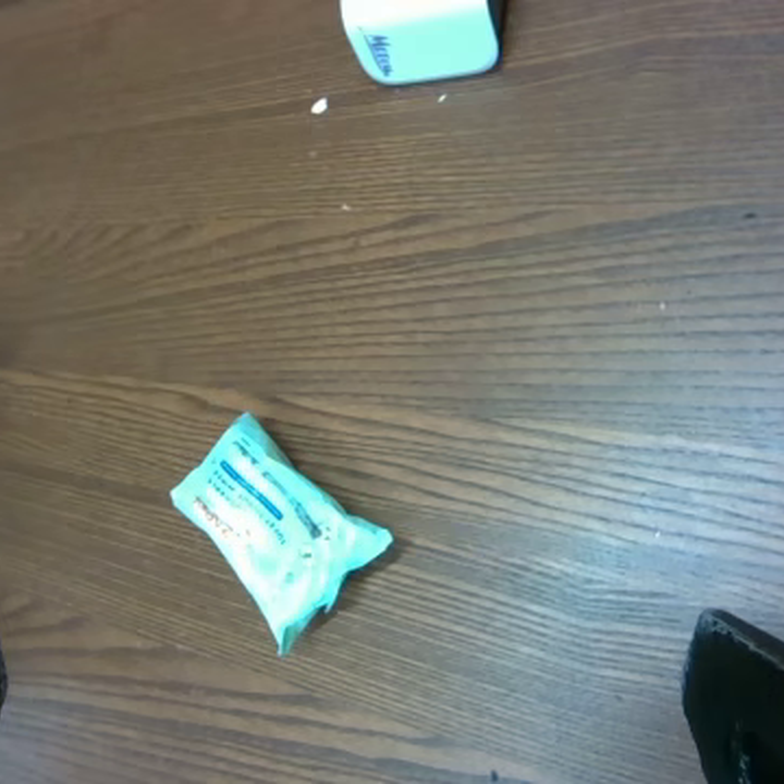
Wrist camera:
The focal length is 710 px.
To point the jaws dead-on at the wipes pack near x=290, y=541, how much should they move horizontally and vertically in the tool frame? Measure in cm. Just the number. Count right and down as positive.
(-2.8, 15.9)
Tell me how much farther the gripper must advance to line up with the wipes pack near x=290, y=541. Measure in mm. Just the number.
237
